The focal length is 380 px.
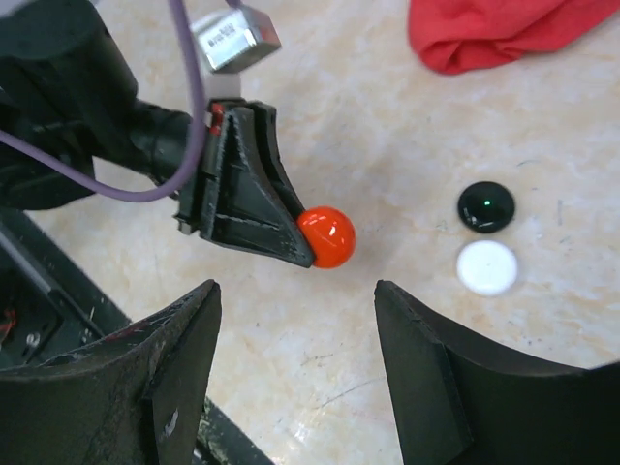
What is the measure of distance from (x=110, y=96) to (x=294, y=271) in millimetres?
221

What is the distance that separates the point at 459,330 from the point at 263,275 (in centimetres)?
31.2

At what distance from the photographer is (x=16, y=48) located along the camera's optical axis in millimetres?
213

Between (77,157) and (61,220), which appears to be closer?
(77,157)

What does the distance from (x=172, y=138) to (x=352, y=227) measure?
0.478 feet

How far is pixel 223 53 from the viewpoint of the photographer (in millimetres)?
237

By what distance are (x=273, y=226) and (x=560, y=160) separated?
276 millimetres

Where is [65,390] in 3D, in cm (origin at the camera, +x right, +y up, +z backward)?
(-3.3, -2.1, -5.1)

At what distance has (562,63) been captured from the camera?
376 millimetres

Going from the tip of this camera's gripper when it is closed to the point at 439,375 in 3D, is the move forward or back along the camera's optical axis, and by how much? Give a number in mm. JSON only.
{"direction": "back", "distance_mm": 68}

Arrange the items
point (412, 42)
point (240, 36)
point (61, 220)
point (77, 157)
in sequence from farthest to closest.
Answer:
point (61, 220)
point (412, 42)
point (77, 157)
point (240, 36)

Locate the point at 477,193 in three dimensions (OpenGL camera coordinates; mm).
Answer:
(151, 38, -342)

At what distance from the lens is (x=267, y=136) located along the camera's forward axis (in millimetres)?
288

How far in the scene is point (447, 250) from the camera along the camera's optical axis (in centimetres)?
35.2

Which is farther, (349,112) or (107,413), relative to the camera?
(349,112)

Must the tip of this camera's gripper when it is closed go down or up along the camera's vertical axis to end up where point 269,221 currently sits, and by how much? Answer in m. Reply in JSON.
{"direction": "up", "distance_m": 0.031}

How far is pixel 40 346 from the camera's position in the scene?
1.407ft

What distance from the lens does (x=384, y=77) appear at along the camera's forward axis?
42.6cm

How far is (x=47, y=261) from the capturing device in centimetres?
48.0

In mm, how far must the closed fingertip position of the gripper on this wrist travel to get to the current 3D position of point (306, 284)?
230

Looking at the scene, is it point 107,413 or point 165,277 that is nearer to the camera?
point 107,413

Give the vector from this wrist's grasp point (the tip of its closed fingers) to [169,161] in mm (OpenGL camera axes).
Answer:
(-98, 74, -125)

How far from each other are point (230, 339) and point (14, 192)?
221mm

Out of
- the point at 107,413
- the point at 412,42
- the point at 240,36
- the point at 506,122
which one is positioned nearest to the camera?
the point at 107,413

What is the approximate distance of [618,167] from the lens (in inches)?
13.16

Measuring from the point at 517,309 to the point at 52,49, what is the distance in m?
0.38

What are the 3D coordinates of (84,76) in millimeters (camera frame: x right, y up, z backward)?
(-137, 97, -229)
